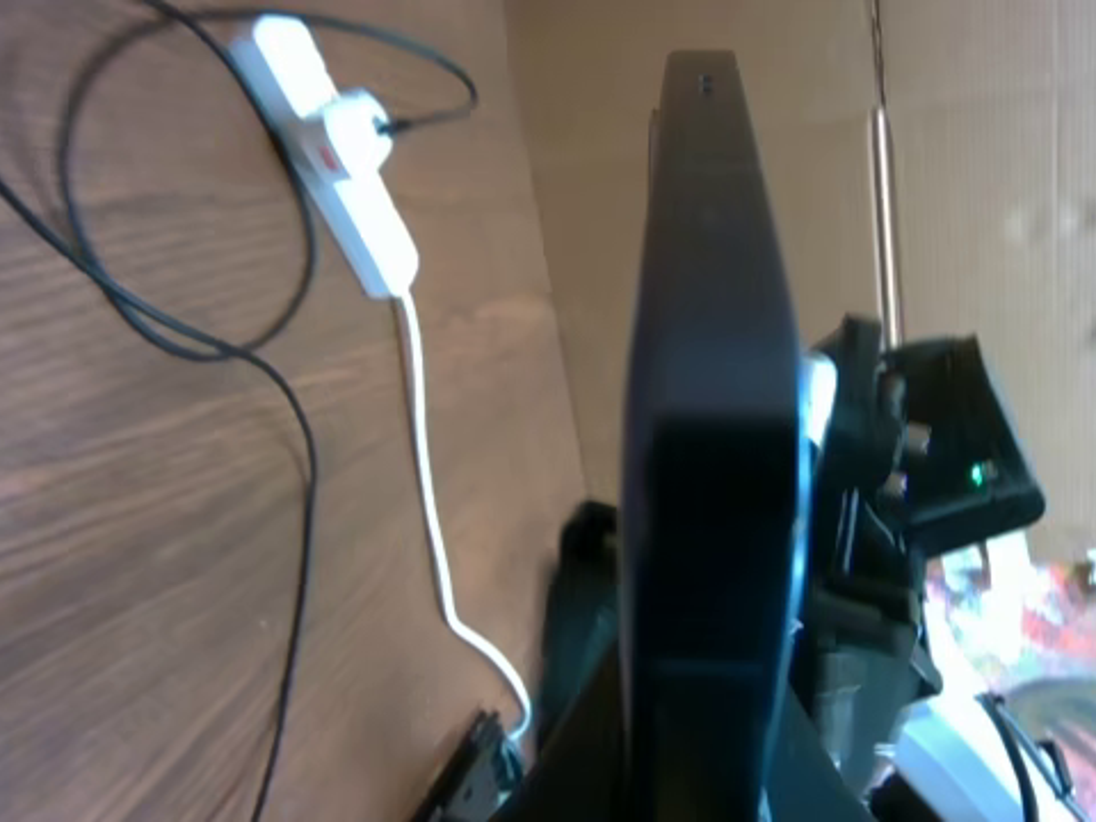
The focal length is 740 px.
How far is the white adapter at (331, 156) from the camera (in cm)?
51.7
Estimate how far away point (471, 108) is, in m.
0.801
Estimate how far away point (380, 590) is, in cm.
57.7
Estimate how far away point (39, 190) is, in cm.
34.8
